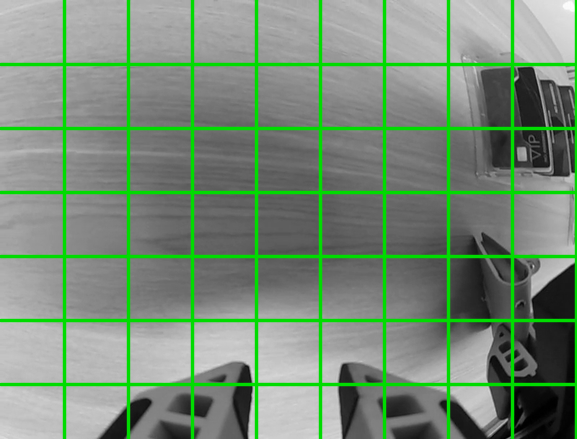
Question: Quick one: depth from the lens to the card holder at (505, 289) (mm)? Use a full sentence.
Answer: In this image, the depth of the card holder at (505, 289) is roughly 143 mm.

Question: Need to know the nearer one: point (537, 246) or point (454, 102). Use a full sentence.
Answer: Comparing point (537, 246) with point (454, 102), the nearer to the camera is point (454, 102).

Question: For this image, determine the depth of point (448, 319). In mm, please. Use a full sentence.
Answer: Seen from the camera, point (448, 319) lies at a depth of 194 mm.

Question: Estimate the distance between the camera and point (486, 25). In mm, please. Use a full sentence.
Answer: Point (486, 25) sits 215 mm from the camera.

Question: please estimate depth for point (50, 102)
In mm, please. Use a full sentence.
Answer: From the viewpoint of this photo, point (50, 102) is 95 mm away.

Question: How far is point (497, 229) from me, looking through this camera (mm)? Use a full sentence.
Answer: In camera coordinates, point (497, 229) has a depth of 214 mm.

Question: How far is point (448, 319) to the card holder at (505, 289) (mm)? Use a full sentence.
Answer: The 3D distance between point (448, 319) and the card holder at (505, 289) comes to 61 mm.

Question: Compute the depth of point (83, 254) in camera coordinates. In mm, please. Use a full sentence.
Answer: In camera coordinates, point (83, 254) has a depth of 108 mm.

